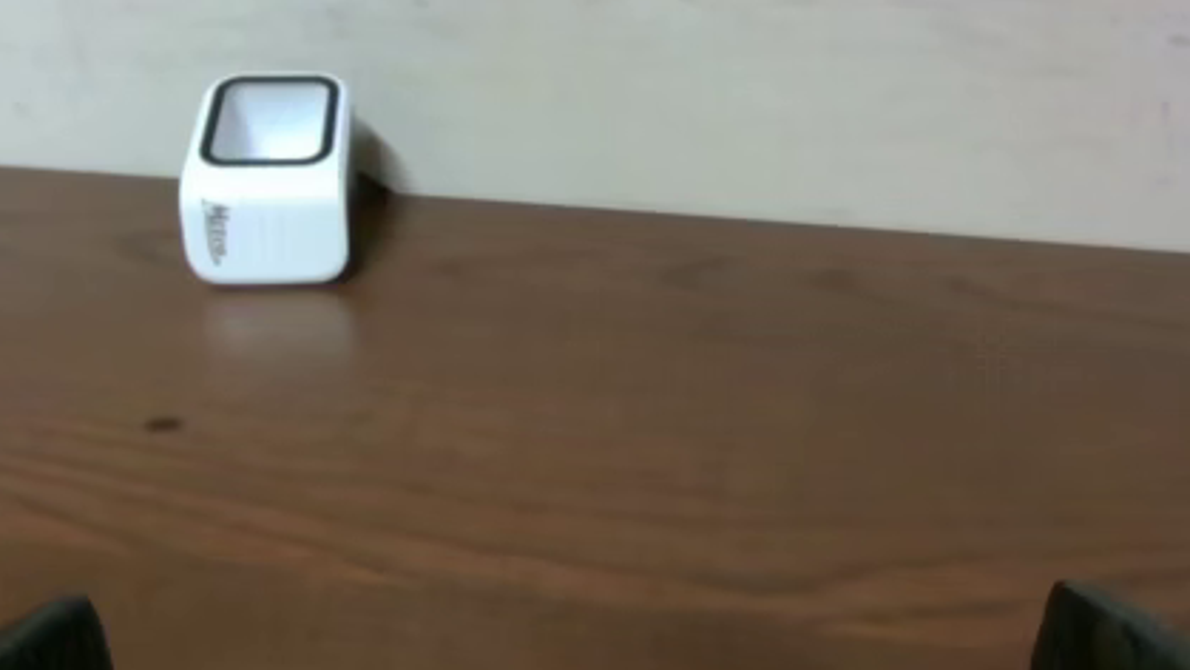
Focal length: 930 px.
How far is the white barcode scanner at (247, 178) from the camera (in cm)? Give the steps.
Real size ≈ 8.6 cm
Edge pixels: (183, 178), (350, 178)
Apparent size = 350 − 183 = 167 px
Depth = focal length × real size ÷ apparent size = 930 × 8.6 ÷ 167 = 47.9 cm
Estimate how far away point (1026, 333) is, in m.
0.482
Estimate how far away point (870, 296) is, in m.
0.513
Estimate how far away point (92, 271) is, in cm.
52.0
